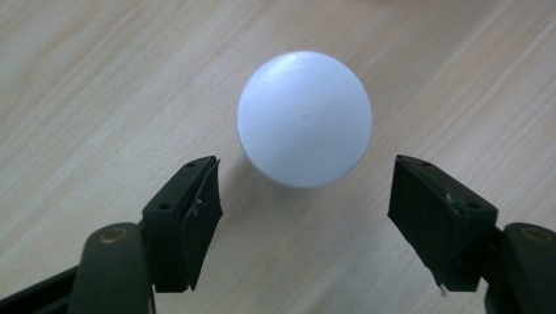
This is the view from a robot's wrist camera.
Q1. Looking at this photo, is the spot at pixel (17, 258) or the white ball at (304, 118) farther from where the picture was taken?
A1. spot at pixel (17, 258)

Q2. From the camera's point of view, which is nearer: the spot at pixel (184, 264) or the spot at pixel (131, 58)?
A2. spot at pixel (184, 264)

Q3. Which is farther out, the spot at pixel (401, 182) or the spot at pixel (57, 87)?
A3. spot at pixel (57, 87)

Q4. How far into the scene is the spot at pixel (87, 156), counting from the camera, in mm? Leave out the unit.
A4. 127

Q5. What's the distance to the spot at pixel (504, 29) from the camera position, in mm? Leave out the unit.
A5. 151

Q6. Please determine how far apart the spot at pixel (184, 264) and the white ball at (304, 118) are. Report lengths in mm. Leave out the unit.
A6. 50

